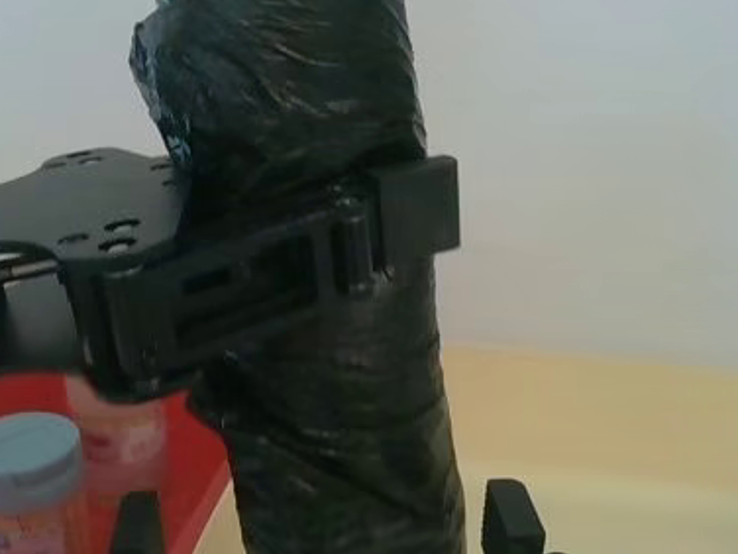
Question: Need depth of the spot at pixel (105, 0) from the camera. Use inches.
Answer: roughly 19.3 inches

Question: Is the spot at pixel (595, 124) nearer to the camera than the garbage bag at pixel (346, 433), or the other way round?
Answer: the garbage bag at pixel (346, 433)

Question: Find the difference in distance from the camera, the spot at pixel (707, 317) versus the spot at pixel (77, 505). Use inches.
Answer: roughly 6.4 inches

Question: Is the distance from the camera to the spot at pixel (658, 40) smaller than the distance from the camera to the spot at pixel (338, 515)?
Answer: nope

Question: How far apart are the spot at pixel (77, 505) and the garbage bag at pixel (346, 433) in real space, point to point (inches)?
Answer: roughly 8.6 inches

